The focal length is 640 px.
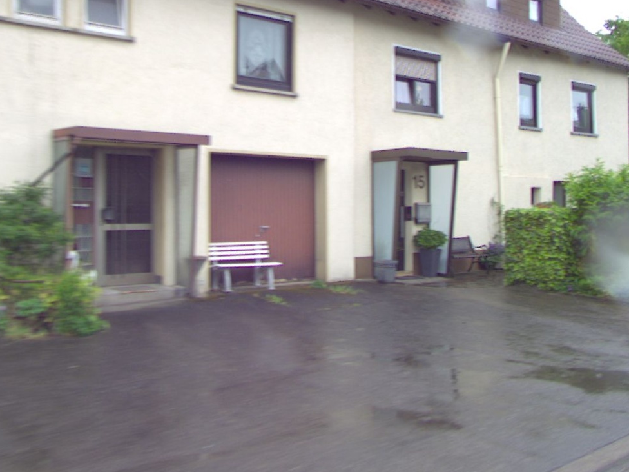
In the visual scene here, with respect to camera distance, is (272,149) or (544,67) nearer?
(272,149)

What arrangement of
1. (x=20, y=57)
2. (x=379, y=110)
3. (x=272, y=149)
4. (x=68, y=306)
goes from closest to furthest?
(x=68, y=306)
(x=20, y=57)
(x=272, y=149)
(x=379, y=110)

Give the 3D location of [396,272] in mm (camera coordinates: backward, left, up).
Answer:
(-11855, -1424, -615)

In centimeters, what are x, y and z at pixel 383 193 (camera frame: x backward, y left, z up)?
(-1235, -126, 78)

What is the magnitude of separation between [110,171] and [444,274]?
23.0ft

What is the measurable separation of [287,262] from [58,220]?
465 centimetres

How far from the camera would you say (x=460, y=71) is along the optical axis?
46.5 ft

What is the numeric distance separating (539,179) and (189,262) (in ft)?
31.4

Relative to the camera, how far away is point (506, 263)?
12.0 meters

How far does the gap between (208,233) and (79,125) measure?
2.64m

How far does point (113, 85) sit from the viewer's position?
9002 mm

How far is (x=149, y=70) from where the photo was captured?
938 cm

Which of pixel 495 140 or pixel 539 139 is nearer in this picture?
pixel 495 140

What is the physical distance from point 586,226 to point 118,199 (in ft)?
25.4

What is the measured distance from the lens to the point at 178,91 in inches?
382

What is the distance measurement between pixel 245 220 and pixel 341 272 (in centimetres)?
218

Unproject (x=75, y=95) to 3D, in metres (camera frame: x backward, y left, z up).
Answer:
(-8.65, 3.39, 1.92)

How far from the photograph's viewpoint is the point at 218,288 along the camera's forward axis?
1029 centimetres

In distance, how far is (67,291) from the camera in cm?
703

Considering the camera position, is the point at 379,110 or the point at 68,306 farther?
the point at 379,110

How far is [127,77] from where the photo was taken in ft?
30.0

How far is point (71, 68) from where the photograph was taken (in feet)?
28.2

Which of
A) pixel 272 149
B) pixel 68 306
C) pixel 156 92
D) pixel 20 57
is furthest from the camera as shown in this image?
pixel 272 149
